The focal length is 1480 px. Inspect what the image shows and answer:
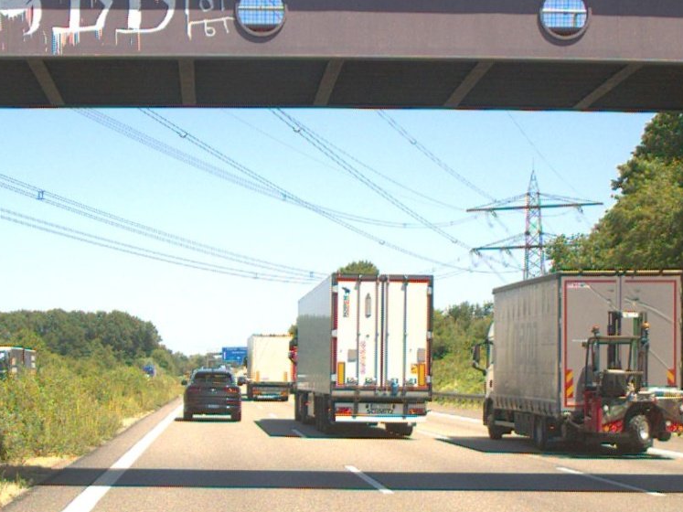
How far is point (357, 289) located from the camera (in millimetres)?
36705

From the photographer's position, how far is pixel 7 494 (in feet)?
60.9

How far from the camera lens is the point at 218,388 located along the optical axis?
159 feet

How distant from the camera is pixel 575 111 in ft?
76.6

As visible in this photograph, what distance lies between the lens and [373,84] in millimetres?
21535

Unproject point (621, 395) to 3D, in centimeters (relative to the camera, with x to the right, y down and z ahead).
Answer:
(538, 258, 2878)

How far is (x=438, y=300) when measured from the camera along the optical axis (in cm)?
3657

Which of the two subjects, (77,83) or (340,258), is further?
(340,258)

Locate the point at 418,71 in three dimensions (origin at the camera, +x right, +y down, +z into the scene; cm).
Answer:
(105, -241, 2069)

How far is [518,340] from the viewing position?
3491cm

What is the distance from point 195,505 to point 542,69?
7530 mm

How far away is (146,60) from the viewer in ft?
63.7

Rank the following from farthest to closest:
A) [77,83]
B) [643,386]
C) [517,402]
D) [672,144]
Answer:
[672,144] → [517,402] → [643,386] → [77,83]

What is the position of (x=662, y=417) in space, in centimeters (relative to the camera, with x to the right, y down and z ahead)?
(617, 298, 2882)

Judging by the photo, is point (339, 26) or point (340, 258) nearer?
point (339, 26)

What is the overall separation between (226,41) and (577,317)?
12.7 m

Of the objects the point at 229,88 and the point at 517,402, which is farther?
the point at 517,402

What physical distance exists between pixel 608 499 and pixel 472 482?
10.8ft

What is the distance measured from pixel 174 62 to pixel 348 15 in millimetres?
2373

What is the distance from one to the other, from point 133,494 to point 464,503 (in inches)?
171

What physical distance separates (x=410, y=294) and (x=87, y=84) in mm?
16923

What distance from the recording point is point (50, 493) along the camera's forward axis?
62.9 feet

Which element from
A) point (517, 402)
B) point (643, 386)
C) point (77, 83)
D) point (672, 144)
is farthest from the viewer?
point (672, 144)
